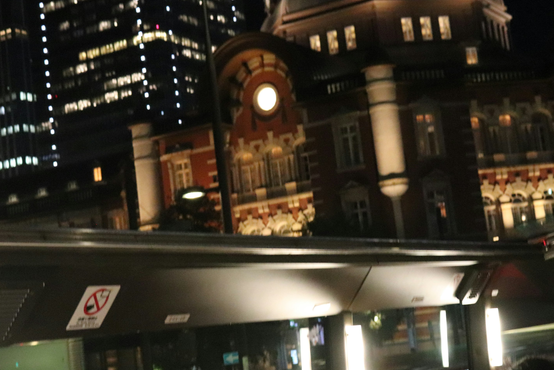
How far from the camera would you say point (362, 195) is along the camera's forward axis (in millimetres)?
38243

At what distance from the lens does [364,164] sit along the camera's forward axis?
38221 millimetres

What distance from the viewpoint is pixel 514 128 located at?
39.5 meters

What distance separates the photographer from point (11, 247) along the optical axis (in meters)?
5.76

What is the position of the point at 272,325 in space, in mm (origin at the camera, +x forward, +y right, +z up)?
(9108, -43, -1362)

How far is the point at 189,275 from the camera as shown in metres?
7.31

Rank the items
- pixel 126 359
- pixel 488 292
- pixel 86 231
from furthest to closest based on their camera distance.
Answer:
1. pixel 488 292
2. pixel 126 359
3. pixel 86 231

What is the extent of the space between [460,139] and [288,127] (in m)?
7.50

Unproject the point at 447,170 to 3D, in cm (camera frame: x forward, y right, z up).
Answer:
(3756, 690, 58)

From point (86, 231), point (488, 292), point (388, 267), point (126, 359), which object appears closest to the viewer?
point (86, 231)

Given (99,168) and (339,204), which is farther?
(99,168)

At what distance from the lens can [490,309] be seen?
10649 millimetres

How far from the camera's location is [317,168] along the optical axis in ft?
128

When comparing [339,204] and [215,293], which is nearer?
[215,293]

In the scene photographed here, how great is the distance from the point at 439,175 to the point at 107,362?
3108 cm

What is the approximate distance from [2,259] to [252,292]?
270cm

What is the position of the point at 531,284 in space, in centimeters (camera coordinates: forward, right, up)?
(1073, 295, -115)

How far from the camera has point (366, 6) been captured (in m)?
44.2

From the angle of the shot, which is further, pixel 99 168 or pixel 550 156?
pixel 99 168

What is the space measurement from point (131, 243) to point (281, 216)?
34144mm

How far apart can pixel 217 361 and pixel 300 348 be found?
94 cm

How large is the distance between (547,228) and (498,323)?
1249 millimetres

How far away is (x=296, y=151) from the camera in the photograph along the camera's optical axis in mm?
40452
